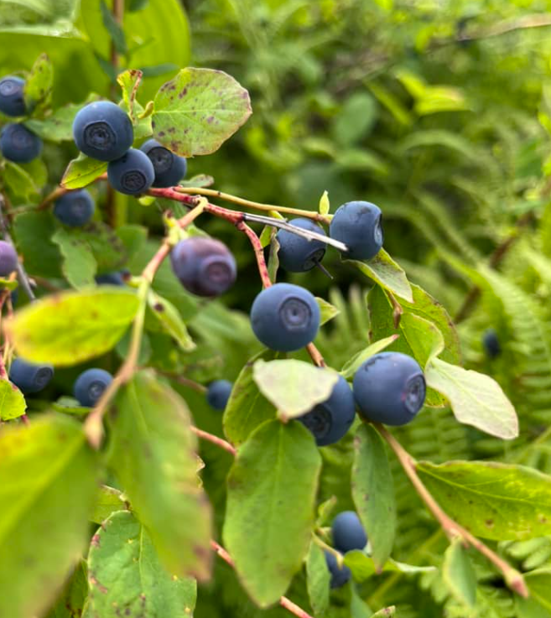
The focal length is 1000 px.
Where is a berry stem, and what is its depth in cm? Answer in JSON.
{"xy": [450, 523], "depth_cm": 12.3}
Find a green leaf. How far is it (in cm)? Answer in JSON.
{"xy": [163, 474], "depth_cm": 10.9}
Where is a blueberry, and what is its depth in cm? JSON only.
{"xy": [390, 388], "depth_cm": 12.6}
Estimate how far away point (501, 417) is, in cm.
12.8
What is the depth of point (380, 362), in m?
0.129
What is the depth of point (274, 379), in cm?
11.4
